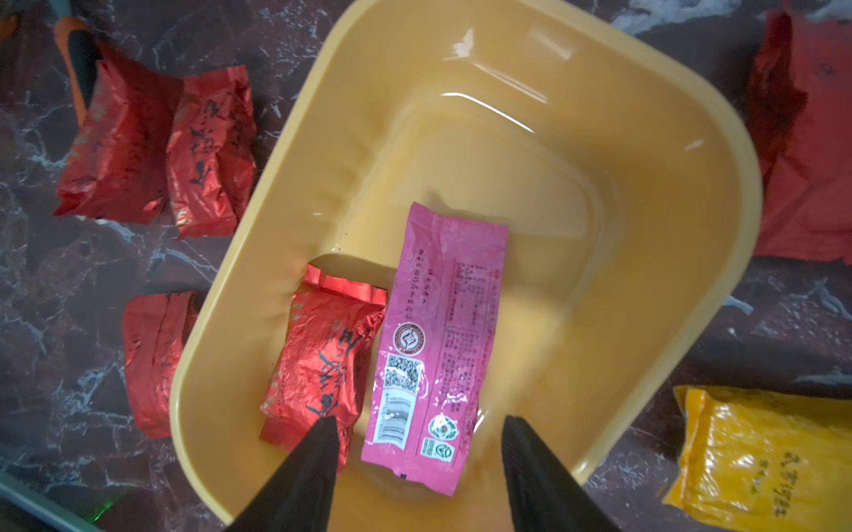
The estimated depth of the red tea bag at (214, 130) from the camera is 16.6 centimeters.
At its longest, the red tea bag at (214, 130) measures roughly 9.6 centimeters.
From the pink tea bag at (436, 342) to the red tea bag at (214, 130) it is 16.2 centimeters.
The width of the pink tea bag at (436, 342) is 5.3 centimeters.
